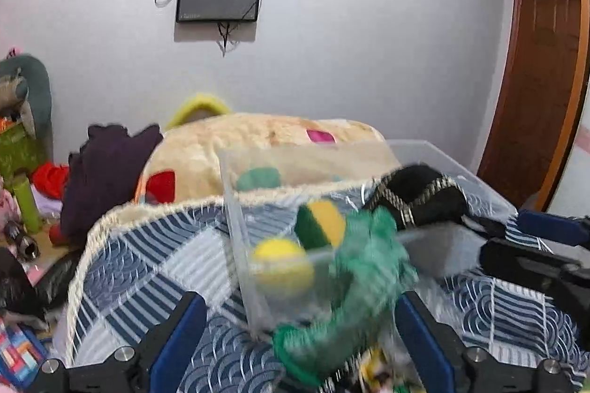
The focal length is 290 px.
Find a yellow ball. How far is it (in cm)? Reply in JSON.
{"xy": [286, 275], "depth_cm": 16.4}
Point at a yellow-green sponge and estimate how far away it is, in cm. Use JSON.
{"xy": [320, 224], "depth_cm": 21.6}
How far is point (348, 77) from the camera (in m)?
1.509
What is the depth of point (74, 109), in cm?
110.4
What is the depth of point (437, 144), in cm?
196.6
